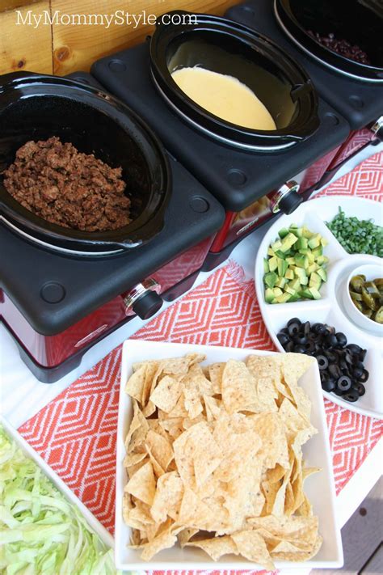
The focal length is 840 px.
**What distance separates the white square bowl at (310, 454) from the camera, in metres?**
about 1.000 metres

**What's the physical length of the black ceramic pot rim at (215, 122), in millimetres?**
about 240 millimetres

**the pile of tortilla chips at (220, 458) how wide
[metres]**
about 0.217 metres

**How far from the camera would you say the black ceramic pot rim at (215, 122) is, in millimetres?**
about 1047 millimetres

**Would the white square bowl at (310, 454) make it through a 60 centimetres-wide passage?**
yes

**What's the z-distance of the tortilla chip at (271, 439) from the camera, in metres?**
about 0.949 metres

